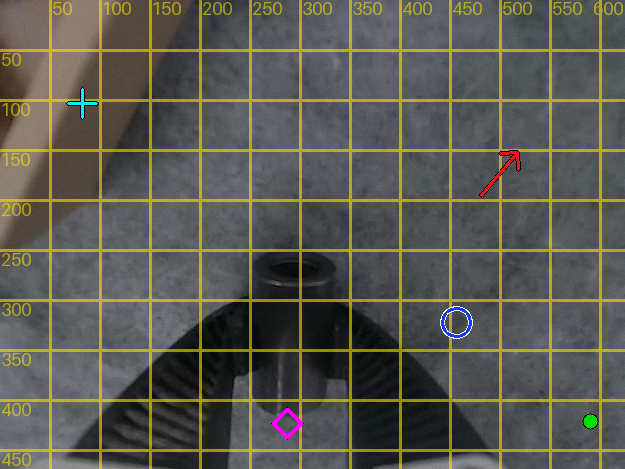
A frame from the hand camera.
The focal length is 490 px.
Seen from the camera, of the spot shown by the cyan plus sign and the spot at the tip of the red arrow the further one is the spot at the tip of the red arrow.
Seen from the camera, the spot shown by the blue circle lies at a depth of 12.2 cm.
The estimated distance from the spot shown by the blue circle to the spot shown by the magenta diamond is 5.1 cm.
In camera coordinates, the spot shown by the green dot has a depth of 12.8 cm.
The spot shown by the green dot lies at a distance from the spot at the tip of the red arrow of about 7.4 cm.
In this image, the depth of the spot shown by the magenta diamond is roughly 12.8 cm.
